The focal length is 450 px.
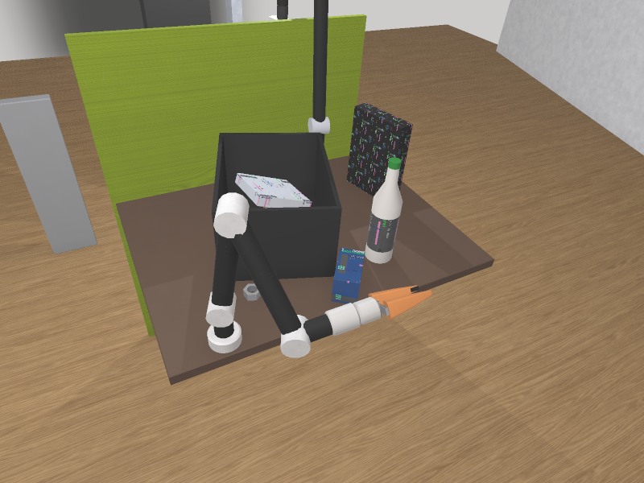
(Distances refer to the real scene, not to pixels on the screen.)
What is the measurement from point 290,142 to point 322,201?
0.21 meters

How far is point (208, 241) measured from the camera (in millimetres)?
1291

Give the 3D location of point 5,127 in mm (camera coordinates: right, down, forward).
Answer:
(-1326, -477, 1903)

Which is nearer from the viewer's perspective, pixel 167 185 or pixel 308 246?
pixel 308 246

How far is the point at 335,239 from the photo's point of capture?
112.7cm

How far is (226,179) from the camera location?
1.42 m

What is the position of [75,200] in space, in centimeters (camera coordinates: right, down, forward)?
(-120.6, -20.3, 222.2)

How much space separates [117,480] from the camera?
151.1 centimetres

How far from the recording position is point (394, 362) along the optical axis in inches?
76.59

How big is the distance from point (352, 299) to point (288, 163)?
0.52 m

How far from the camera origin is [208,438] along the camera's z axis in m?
1.64

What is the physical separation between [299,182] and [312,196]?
68 mm

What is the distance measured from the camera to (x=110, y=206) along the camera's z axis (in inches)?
106.01

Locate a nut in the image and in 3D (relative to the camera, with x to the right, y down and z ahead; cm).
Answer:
[249,295], at (-17.6, 13.1, 111.1)

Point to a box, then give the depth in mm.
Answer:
(376, 146), 1419 mm

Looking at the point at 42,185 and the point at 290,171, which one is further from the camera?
the point at 42,185

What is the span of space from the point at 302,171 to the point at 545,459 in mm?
1356

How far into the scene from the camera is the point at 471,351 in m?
2.02

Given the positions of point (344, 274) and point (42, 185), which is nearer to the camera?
point (344, 274)
